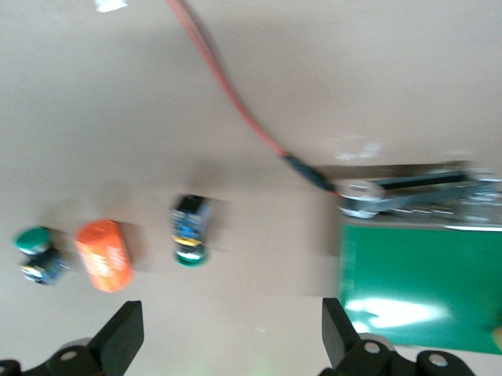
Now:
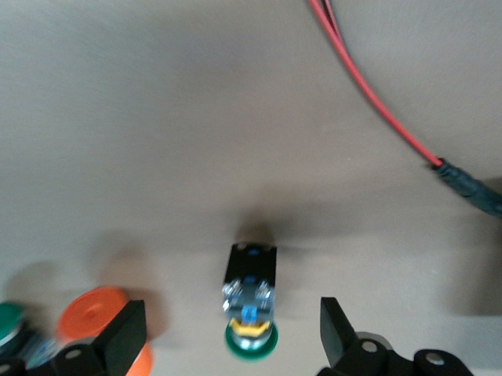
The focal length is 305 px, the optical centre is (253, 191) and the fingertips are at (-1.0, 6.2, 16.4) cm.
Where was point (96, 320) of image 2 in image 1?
[99, 236]
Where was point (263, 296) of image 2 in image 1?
[195, 222]
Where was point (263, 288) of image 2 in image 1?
[195, 218]
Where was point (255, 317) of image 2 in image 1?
[190, 235]
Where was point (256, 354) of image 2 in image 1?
[193, 263]
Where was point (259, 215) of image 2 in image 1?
[196, 176]
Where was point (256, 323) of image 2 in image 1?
[191, 239]
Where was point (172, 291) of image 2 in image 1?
[147, 225]
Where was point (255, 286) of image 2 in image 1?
[189, 214]
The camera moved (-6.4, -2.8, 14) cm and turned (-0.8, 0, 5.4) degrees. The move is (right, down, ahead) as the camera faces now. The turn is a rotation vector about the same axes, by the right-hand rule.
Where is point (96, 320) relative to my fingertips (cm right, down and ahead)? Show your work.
Same point in image 1: (99, 236)
Lens distortion: small
Corrected for the turn = (99, 236) rotated by (0.8, 0, -5.4) degrees = (104, 246)
Parallax in y = 246 − 320 = -74 px
Pixels from centre = 246 − 191 = 55 px
Depth = (focal length × move down − pixels from centre × move ahead) / parallax = (305 × (-2.8) − 55 × 14) / (-74) = (-854 − 770) / (-74) = -1624 / (-74) = 21.9 cm
Right of the camera ≈ -11.4 cm
Down from the camera ≈ 9.4 cm
Offset = (right, down, depth) − fingertips = (-11.4, 9.4, 21.9) − (-1.0, 6.2, 16.4) = (-10.4, 3.2, 5.5) cm
Would the fingertips close on that exact spot? no
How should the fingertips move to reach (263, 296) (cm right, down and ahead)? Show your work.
Same point in image 1: (195, 222)
Lens distortion: small
Corrected for the turn = (195, 222) rotated by (0.8, 0, -5.4) degrees = (198, 223)
Parallax in y = 223 − 296 = -73 px
Pixels from centre = 223 − 191 = 32 px
Depth = (focal length × move down − pixels from centre × move ahead) / parallax = (305 × (-2.8) − 32 × 14) / (-73) = (-854 − 448) / (-73) = -1302 / (-73) = 17.8 cm
Right of the camera = (x − centre x) × depth / focal length = (263 − 253) × 17.8 / 305 = 0.6 cm
Down from the camera = (y − centre y) × depth / focal length = (296 − 191) × 17.8 / 305 = 6.1 cm
Offset = (right, down, depth) − fingertips = (0.6, 6.1, 17.8) − (-1.0, 6.2, 16.4) = (1.6, -0.1, 1.4) cm
Would the fingertips close on that exact spot? maybe
